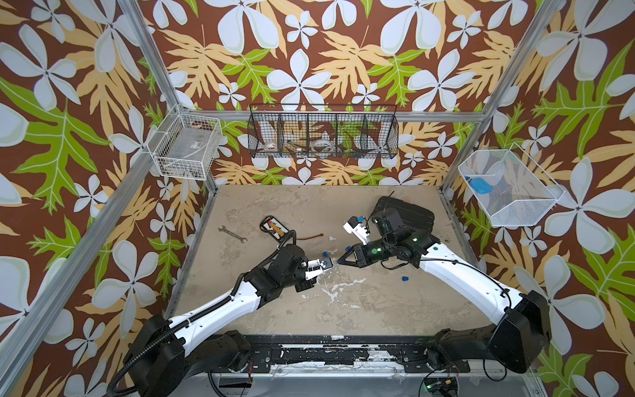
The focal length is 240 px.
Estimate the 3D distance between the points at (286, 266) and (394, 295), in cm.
48.6
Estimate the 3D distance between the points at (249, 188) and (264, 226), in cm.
28.4
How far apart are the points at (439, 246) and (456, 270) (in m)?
0.07
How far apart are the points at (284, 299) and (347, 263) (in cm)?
30.6
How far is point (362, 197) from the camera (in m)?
1.20
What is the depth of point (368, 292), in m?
0.90
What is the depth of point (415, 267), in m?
0.58
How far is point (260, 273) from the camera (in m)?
0.61
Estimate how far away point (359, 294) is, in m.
0.89
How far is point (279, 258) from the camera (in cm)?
61.5
